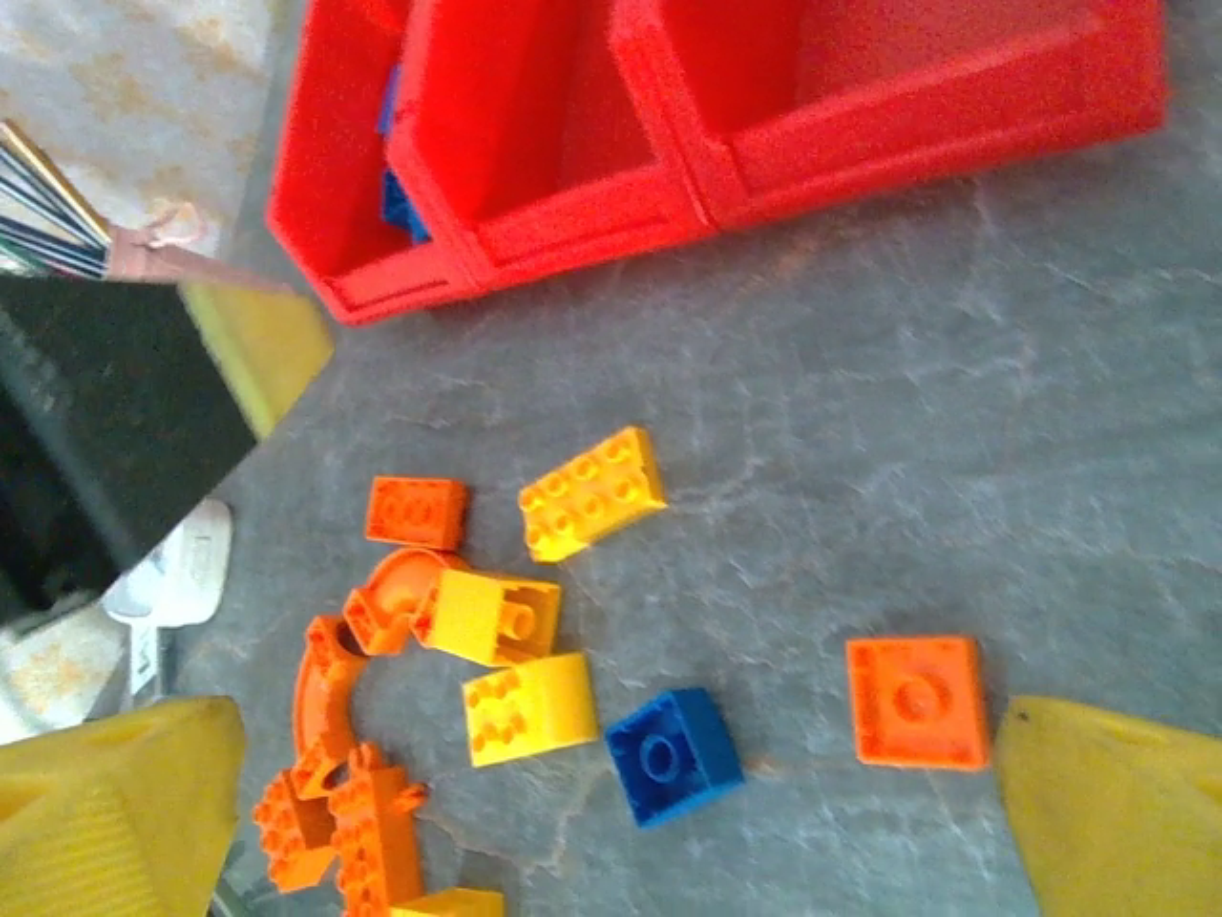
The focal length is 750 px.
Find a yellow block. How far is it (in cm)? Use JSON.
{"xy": [531, 707], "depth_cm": 27.4}
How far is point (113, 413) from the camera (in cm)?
14.2
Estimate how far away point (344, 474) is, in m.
0.430
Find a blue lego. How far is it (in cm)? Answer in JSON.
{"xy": [673, 749], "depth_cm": 22.8}
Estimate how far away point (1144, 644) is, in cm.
17.4
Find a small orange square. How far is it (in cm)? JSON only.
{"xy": [913, 686], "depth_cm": 19.7}
